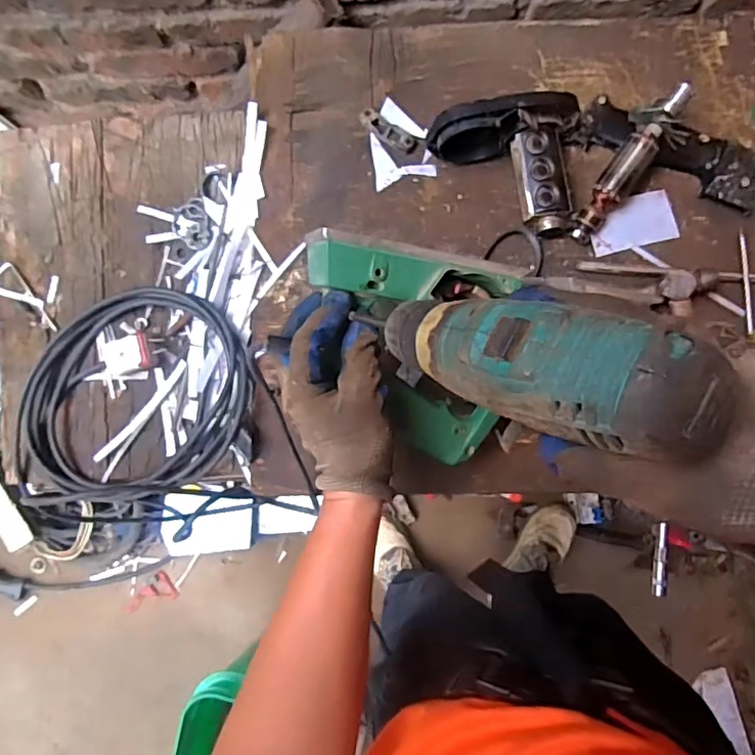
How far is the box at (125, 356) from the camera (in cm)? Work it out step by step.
Opposite edges: (102, 361), (149, 346)
True span ~ 4.8 cm
Apparent span = sqrt((149 - 102)**2 + (361 - 346)**2) = 49 px
Focal length ~ 580 px
Depth = focal length * true span / apparent span = 580 * 4.8 / 49 = 56.8 cm
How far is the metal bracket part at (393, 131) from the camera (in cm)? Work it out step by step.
Opposite edges: (360, 114), (416, 149)
True span ~ 6.6 cm
Apparent span = sqrt((416 - 360)**2 + (149 - 114)**2) = 66 px
Depth = focal length * true span / apparent span = 580 * 6.6 / 66 = 58.0 cm
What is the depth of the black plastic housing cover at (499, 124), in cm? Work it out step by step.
Opposite edges: (424, 141), (580, 113)
True span ~ 14.6 cm
Apparent span = sqrt((580 - 424)**2 + (141 - 113)**2) = 158 px
Depth = focal length * true span / apparent span = 580 * 14.6 / 158 = 53.6 cm
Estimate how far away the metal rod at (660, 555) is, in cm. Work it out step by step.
Opposite edges: (660, 522), (659, 597)
True span ~ 6.8 cm
Apparent span = sqrt((660 - 659)**2 + (597 - 522)**2) = 75 px
Depth = focal length * true span / apparent span = 580 * 6.8 / 75 = 52.6 cm
